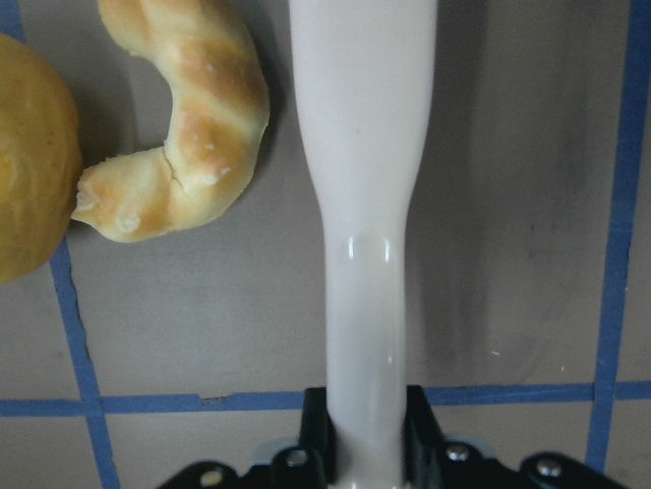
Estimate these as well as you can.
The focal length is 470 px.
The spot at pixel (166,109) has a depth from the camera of 19.1 centimetres.
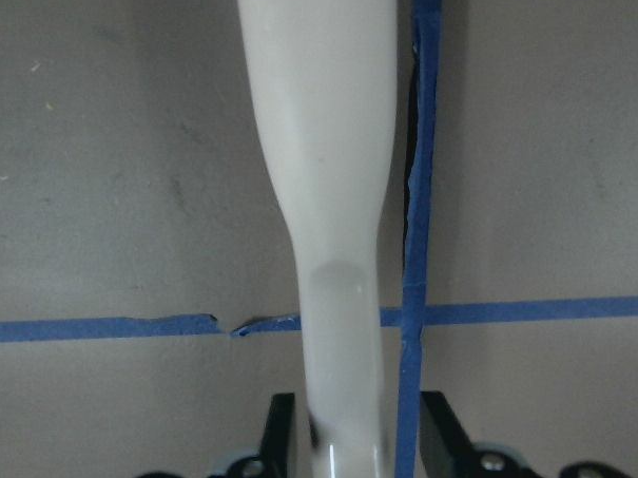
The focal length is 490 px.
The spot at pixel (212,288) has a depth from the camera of 20.2 centimetres.
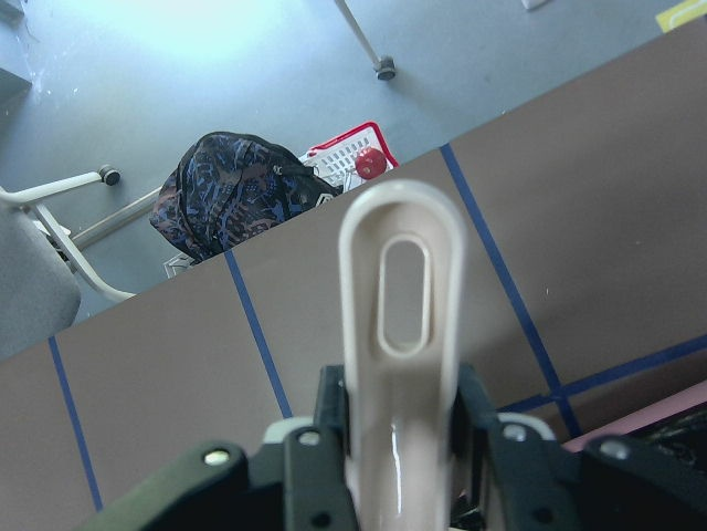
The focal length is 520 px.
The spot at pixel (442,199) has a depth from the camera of 12.4 centimetres.
